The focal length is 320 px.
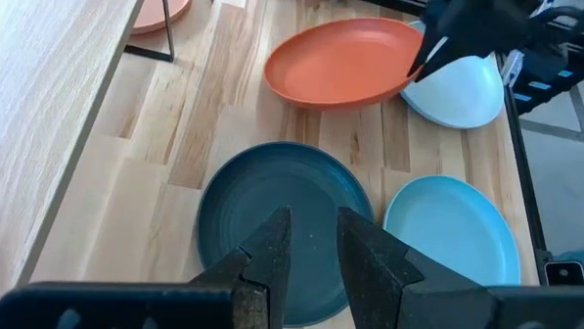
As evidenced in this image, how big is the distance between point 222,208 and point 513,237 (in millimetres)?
373

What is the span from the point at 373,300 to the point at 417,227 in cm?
36.4

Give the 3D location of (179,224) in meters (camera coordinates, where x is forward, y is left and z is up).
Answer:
(0.339, 0.121, -0.065)

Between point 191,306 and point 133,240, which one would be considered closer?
point 191,306

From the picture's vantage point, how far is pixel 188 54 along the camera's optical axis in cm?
42.3

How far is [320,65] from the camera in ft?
1.388

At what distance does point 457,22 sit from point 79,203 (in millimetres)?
402

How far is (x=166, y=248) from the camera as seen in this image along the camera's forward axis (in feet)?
1.075

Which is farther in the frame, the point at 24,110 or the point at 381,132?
the point at 381,132

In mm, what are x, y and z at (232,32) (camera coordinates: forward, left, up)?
(454, 86, 189)

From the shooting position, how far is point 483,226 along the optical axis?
427 mm

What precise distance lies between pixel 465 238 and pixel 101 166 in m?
0.451

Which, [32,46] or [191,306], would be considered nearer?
[191,306]

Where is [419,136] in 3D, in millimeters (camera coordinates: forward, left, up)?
(461, -184, 40)

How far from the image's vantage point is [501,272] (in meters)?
0.406

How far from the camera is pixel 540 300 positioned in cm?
3.6

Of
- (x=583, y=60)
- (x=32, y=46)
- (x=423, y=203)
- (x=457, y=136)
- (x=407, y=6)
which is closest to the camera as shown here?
(x=32, y=46)

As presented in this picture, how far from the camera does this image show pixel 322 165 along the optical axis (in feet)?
1.268

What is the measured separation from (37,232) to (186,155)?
198mm

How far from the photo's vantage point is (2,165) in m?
0.188

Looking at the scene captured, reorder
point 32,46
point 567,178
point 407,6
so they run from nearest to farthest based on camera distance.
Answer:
point 32,46, point 407,6, point 567,178

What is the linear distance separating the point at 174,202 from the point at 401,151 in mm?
305

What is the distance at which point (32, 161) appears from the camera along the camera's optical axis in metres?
0.193
